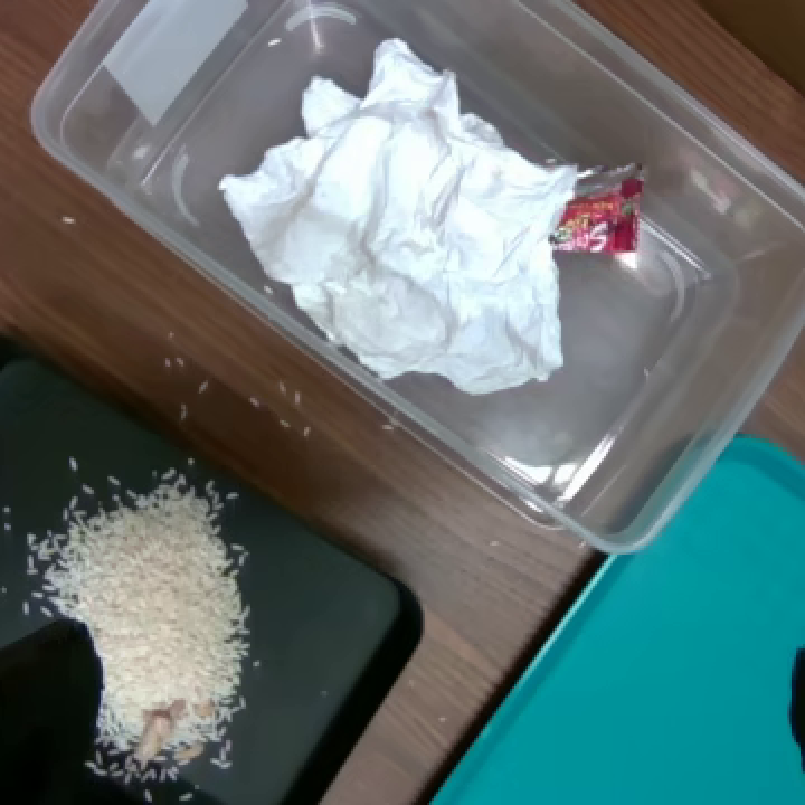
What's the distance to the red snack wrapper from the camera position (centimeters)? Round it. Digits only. 40
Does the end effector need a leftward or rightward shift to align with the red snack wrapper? right
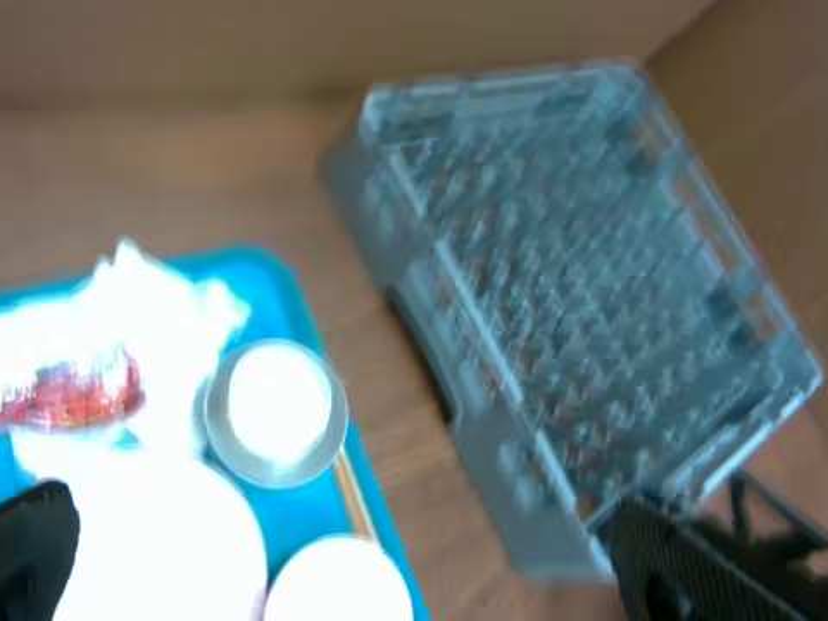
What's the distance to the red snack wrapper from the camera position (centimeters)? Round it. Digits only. 41
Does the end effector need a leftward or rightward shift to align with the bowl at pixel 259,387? left
